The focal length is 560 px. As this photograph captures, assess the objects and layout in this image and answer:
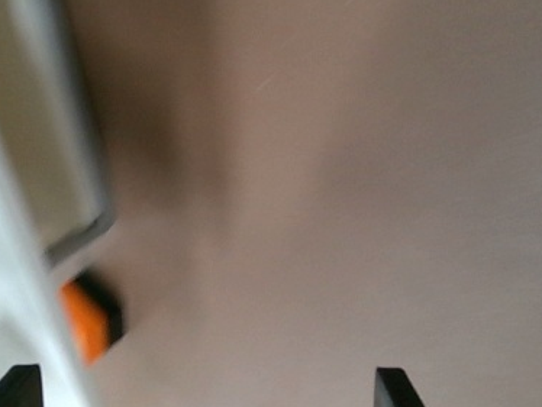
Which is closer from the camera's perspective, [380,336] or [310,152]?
[310,152]

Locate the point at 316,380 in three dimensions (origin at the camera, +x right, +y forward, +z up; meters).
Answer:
(0.037, 0.468, -0.145)

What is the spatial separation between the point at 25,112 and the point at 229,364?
12.14 inches

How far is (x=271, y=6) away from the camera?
1.012ft

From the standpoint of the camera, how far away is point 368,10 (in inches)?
10.71

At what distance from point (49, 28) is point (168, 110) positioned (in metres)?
0.128

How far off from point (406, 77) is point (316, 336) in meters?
0.231

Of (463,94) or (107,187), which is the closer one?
(463,94)

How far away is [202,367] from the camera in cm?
60.2

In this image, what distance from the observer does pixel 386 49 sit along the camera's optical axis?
277mm

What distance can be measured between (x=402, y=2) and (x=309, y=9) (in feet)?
0.177

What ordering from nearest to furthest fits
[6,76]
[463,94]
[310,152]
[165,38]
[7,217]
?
[463,94]
[7,217]
[310,152]
[165,38]
[6,76]

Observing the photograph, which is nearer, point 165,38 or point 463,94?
point 463,94

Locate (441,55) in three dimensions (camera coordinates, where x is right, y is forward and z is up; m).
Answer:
(0.078, 0.260, 0.068)

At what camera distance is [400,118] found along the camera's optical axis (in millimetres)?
291

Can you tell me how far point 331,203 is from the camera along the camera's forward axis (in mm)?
355

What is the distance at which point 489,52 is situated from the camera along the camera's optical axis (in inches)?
9.67

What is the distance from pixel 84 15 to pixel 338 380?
0.349 m

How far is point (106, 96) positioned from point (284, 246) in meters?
0.201

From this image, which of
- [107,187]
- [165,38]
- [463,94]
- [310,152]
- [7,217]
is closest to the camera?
[463,94]

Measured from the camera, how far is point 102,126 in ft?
1.622

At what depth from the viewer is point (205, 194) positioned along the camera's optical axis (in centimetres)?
44.2

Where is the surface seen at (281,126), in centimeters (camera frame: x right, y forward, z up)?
(0.6, 34.9, 4.8)
